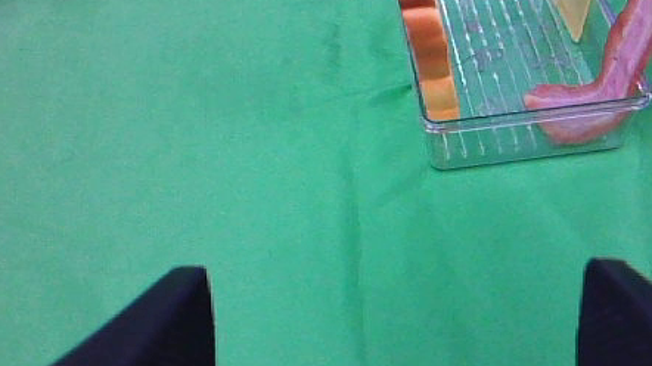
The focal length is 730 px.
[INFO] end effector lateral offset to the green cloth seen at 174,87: 14 centimeters to the left
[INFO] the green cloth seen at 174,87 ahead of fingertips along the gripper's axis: 38 centimeters
